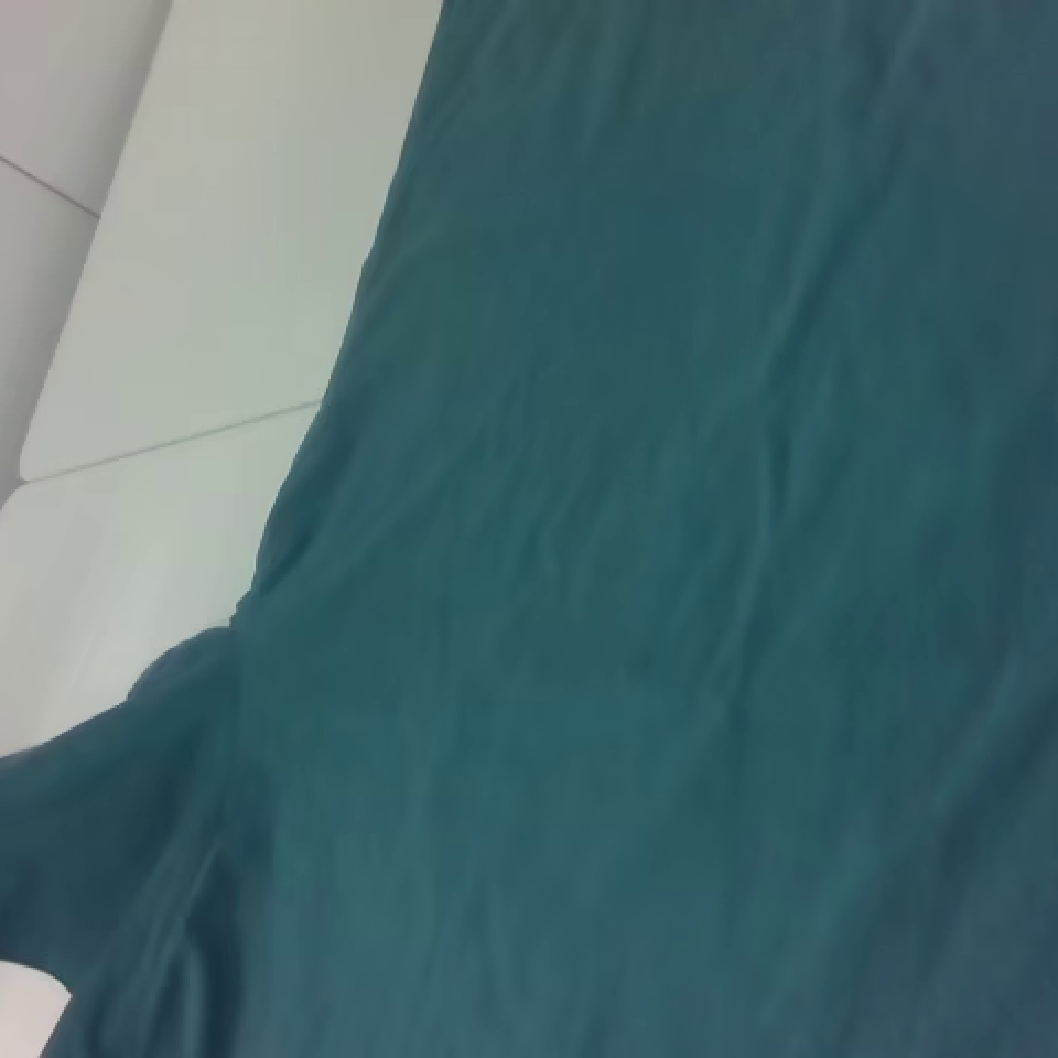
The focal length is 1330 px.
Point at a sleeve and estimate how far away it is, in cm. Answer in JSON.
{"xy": [71, 836], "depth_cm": 56.7}
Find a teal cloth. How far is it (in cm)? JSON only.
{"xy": [684, 688], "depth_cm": 40.7}
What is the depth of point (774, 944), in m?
0.353
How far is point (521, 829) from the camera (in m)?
0.433
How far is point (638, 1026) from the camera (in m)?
0.374
